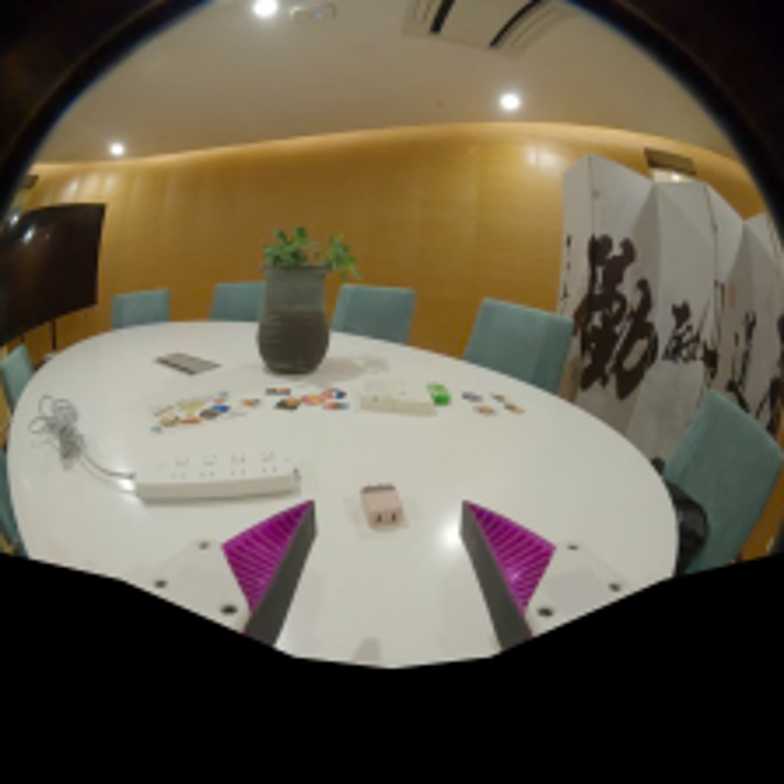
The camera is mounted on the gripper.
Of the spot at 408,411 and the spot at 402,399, the spot at 402,399 is higher.
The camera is 10.2 inches above the tabletop.
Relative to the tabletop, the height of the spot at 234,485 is 1.0 inches.
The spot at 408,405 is 0.6 inches above the tabletop.
